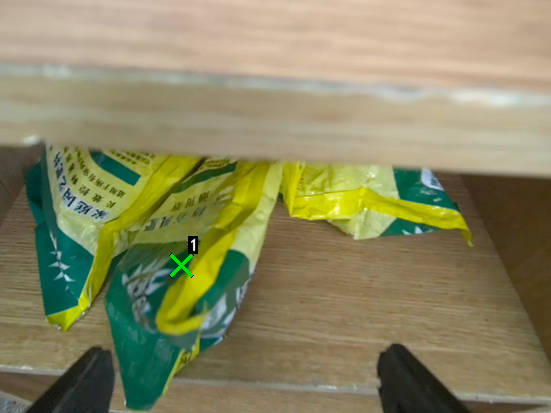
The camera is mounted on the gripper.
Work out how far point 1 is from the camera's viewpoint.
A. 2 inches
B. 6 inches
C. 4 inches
C
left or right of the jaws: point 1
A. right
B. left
B
